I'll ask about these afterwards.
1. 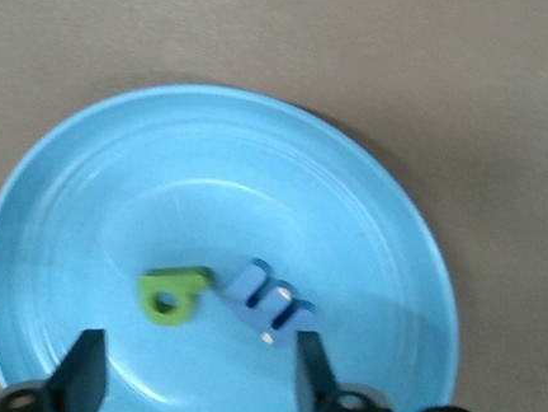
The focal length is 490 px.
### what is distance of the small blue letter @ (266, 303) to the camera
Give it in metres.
0.208m.

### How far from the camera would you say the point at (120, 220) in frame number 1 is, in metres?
0.213m.

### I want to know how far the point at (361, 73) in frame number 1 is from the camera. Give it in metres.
0.191m.

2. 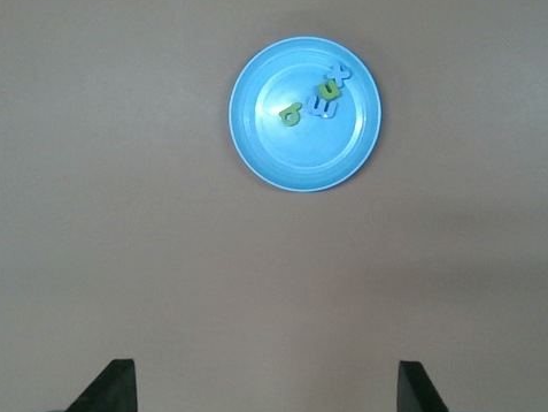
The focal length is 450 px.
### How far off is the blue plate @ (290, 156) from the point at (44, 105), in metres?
0.360m.

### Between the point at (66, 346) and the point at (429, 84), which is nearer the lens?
The point at (429, 84).

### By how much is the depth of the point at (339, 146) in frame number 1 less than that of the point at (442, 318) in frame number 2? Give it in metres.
0.448m.

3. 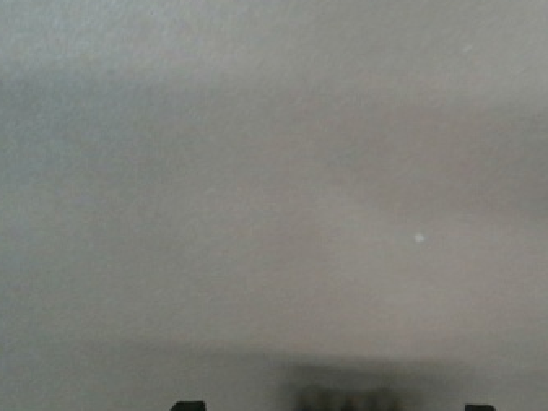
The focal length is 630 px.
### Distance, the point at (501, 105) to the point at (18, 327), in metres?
0.152m.

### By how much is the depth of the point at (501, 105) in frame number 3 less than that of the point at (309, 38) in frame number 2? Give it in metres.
0.415m.

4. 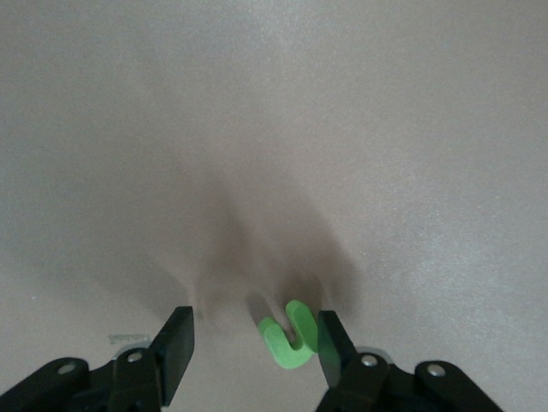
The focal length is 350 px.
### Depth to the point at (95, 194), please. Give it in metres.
0.152m.

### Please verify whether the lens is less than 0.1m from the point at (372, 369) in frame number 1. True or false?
False.

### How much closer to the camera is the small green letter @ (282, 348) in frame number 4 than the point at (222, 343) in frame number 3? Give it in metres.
0.034m.

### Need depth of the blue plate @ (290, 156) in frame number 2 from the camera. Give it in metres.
0.615m.

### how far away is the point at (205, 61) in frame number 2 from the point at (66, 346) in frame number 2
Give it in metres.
0.481m.

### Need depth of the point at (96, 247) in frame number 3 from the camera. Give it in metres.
0.187m.

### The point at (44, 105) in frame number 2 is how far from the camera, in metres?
0.649m.

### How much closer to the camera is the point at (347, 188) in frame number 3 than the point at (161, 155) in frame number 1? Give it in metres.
0.032m.

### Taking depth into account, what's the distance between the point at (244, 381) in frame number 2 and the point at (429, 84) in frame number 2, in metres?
0.504m.

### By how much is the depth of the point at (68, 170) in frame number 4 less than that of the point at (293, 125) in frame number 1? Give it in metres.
0.028m.

